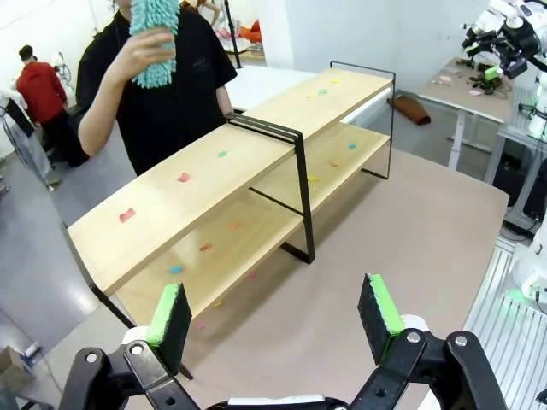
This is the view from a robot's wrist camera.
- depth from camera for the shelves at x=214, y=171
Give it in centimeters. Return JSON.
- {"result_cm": 51.2}
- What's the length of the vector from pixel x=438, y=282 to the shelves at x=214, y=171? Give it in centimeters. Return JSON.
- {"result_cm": 56.8}
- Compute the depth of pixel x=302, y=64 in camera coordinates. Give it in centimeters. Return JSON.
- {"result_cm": 209.3}
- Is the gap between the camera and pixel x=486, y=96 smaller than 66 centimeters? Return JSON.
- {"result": false}
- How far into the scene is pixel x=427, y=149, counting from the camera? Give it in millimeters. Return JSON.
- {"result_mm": 2655}
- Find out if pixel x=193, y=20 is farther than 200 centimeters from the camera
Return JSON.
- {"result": false}
